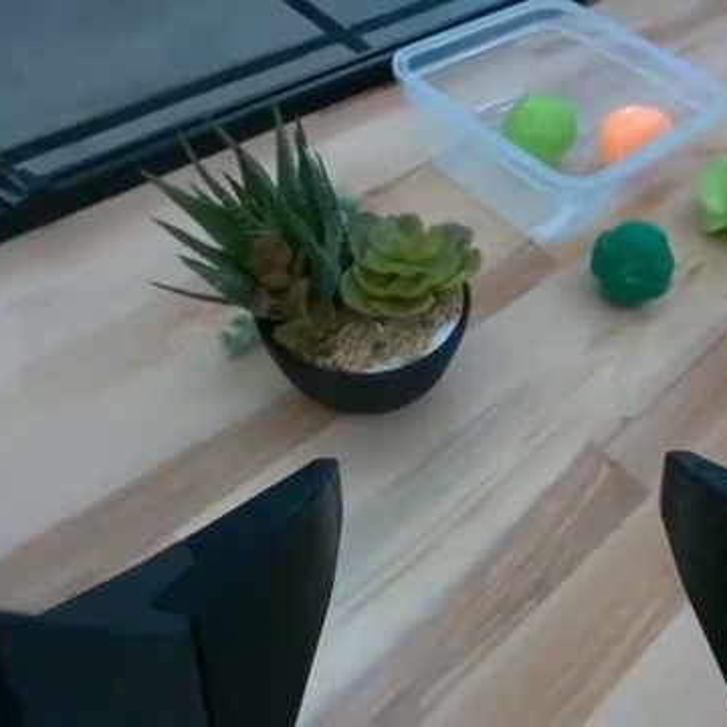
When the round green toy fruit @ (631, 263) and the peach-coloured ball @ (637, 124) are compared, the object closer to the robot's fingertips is the round green toy fruit.
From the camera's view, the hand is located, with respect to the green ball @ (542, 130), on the left.
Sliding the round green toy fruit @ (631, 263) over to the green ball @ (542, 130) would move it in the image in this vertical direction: up.
